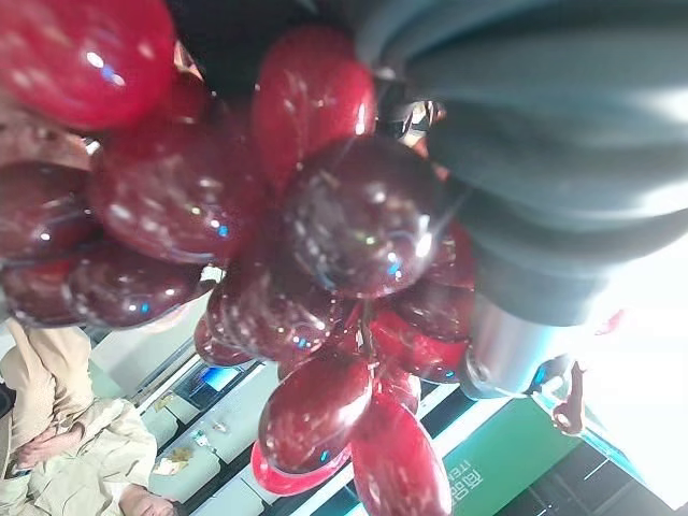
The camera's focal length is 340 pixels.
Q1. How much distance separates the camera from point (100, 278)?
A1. 0.074 m

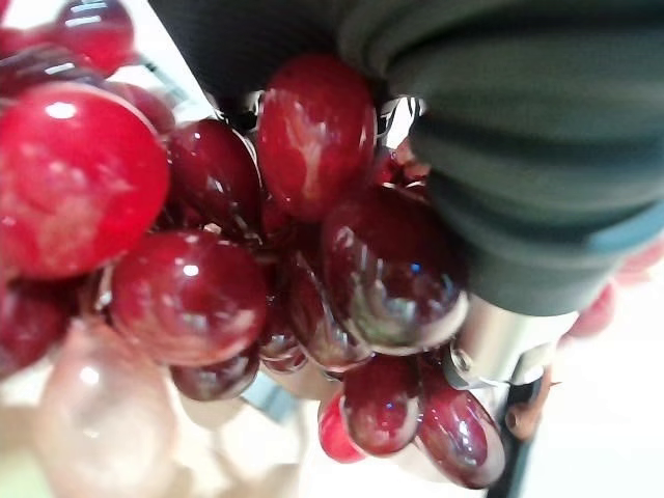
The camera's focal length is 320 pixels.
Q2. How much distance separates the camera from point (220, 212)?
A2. 0.080 m

